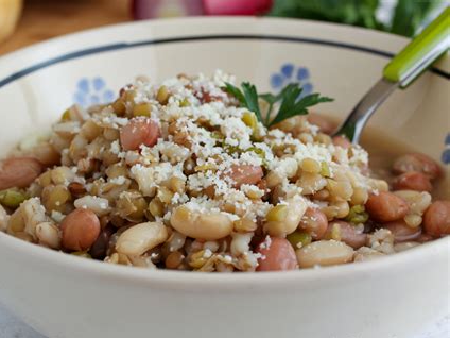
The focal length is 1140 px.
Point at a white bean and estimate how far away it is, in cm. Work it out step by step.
Location: (201, 223)
Edges: (171, 218), (232, 230)
Apparent size = √((232 − 171)² + (230 − 218)²) = 62 px
Physical size ≈ 1.7 cm
Distance = focal length × physical size ÷ apparent size = 1140 × 1.7 ÷ 62 = 31.3 cm
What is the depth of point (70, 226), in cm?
31.2
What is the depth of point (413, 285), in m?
0.282
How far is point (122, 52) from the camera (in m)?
0.417
